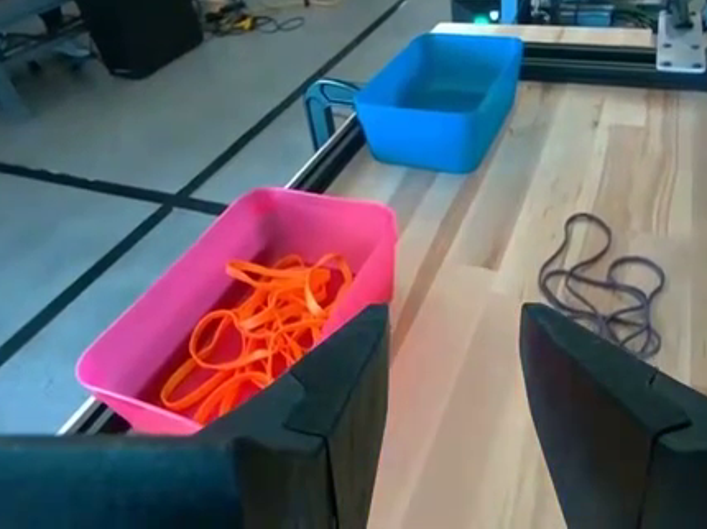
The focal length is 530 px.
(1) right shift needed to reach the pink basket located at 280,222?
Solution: no
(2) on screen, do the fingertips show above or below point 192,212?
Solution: below
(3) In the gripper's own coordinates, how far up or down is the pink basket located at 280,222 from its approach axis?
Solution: down 76 mm
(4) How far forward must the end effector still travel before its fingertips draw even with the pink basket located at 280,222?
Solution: approx. 299 mm
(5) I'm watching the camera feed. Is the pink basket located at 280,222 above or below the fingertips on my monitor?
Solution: above
